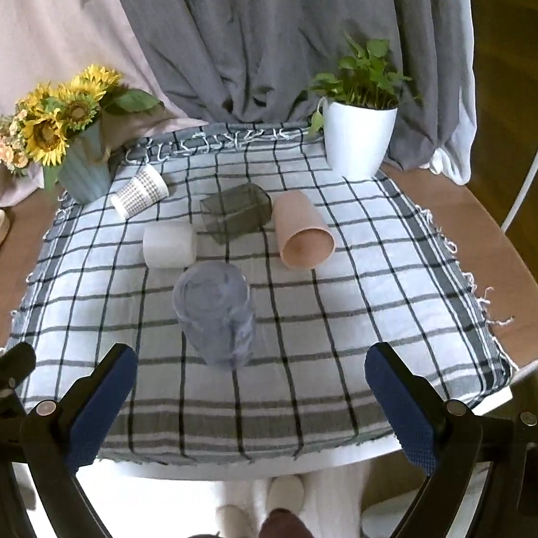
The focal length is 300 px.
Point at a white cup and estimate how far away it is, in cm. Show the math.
Pixel: (168, 245)
Endpoints: (142, 245), (197, 245)
Apparent size = 197 - 142 = 55 px
Physical size ~ 7.3 cm
Depth = focal length * physical size / apparent size = 300 * 7.3 / 55 = 39.8 cm
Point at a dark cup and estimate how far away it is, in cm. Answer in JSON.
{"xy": [235, 214], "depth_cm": 41.6}
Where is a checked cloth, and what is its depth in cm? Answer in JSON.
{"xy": [294, 316], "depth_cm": 35.5}
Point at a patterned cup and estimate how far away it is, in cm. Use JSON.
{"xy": [139, 192], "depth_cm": 47.9}
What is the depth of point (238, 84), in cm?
54.7
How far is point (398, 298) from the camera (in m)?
0.36
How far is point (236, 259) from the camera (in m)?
0.42
